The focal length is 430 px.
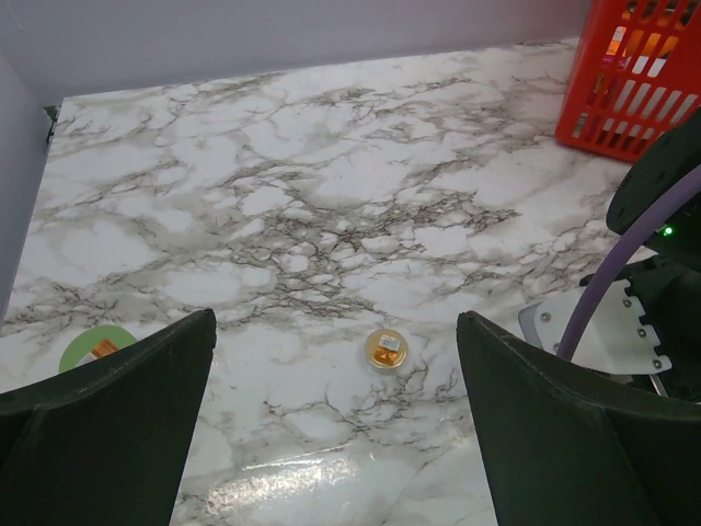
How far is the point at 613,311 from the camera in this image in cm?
26.6

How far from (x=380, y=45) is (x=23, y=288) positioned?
0.564 meters

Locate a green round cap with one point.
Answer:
[96,349]

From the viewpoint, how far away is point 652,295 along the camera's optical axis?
0.272 meters

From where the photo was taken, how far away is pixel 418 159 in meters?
0.534

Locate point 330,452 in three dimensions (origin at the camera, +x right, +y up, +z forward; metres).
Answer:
(-0.019, -0.151, 0.352)

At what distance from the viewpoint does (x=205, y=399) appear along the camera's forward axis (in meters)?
0.375

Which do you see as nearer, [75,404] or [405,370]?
[75,404]

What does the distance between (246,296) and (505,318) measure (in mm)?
256

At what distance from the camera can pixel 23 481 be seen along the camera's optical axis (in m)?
0.064

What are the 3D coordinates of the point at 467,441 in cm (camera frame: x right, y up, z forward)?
(9.5, -14.4, 35.6)

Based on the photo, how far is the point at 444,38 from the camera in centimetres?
65.6

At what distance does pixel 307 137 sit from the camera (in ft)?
1.826

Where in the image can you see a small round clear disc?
(386,349)

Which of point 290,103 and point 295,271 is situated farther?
point 290,103

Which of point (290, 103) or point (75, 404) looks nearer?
point (75, 404)

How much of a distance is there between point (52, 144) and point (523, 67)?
0.669m

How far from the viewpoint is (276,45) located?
62.0 centimetres

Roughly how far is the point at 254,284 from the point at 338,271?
0.087m
